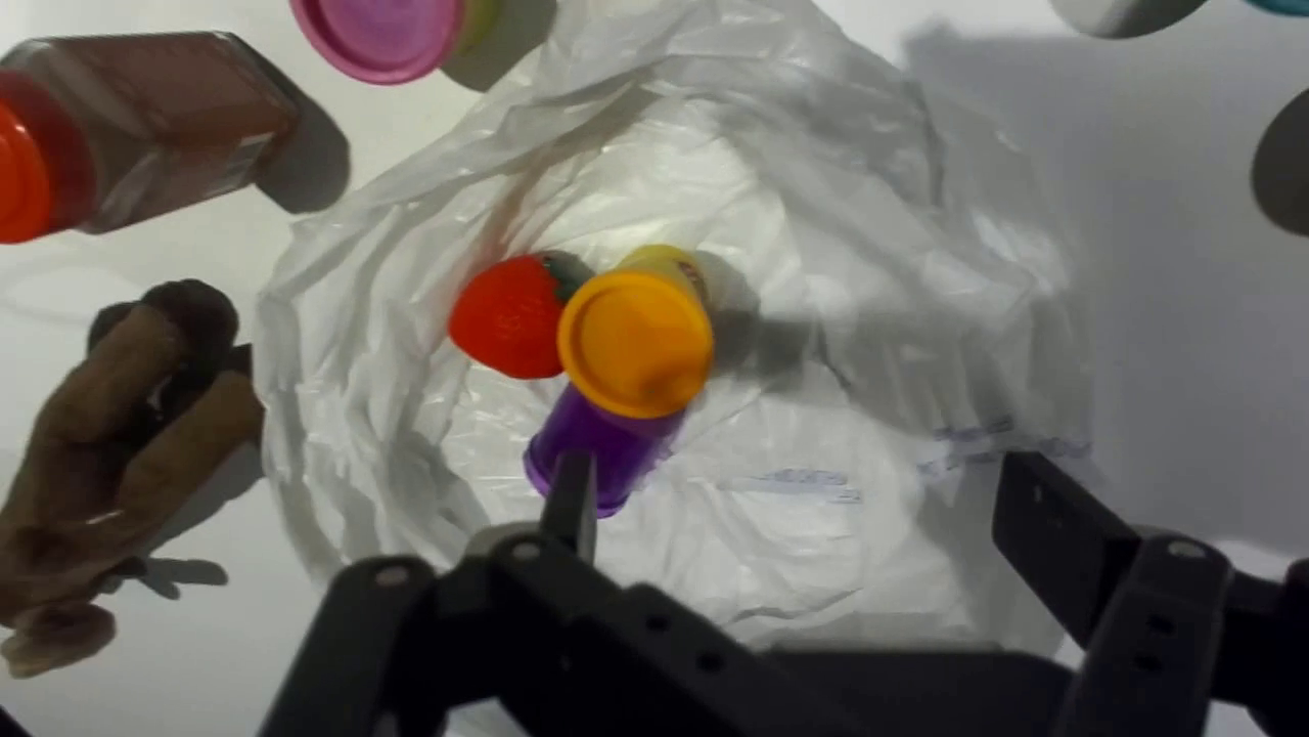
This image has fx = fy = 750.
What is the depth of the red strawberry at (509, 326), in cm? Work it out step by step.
Real size ≈ 4.4 cm
Edges: (500, 372), (525, 254)
Apparent size = √((525 − 500)² + (372 − 254)²) = 121 px
Depth = focal length × real size / apparent size = 750 × 4.4 / 121 = 27.3 cm
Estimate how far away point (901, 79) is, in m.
0.187
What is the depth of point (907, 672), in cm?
9.2
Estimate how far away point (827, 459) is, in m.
0.300
